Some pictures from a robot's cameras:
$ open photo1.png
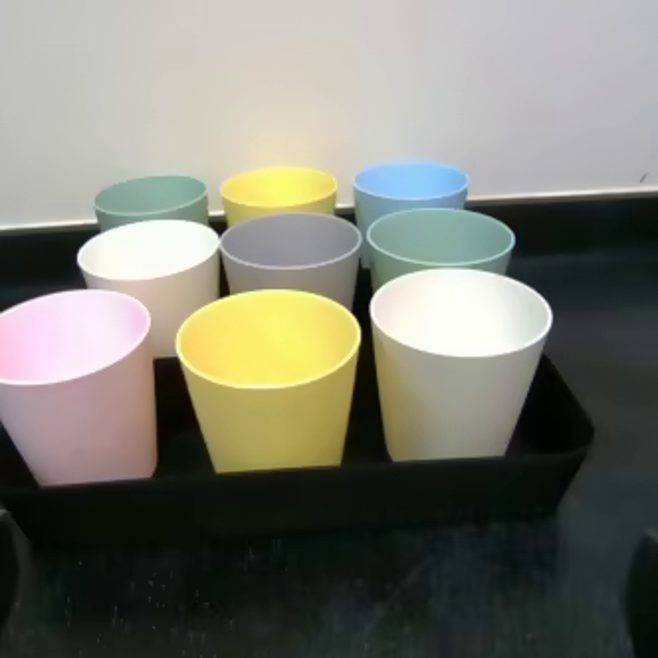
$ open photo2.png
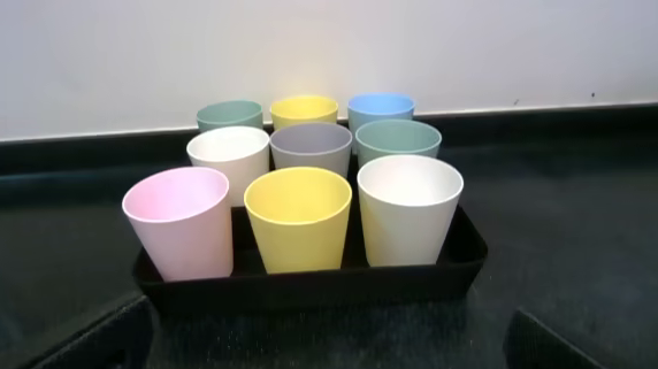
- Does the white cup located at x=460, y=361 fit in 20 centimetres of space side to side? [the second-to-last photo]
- Yes
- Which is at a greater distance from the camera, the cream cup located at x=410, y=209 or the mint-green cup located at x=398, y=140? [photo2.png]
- The mint-green cup is deeper.
